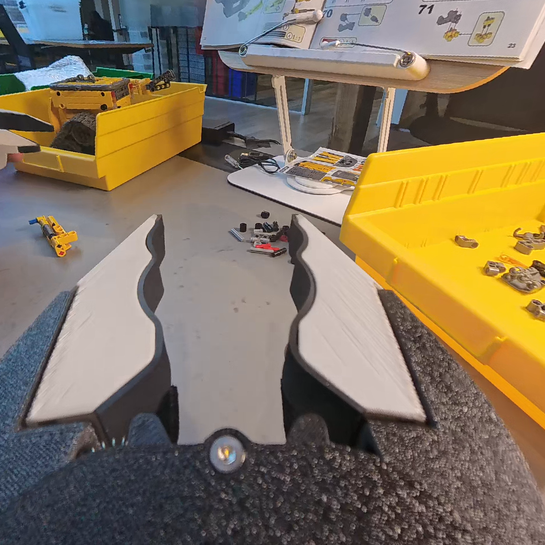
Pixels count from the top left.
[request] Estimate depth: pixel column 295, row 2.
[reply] About 32.2cm.
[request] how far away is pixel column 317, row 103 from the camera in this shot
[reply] About 452.4cm.
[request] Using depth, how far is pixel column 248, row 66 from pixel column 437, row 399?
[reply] About 42.7cm.
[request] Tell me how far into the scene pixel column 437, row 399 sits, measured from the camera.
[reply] About 7.2cm.
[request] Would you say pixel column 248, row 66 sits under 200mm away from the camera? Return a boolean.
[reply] False
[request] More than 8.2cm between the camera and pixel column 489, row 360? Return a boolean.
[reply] True
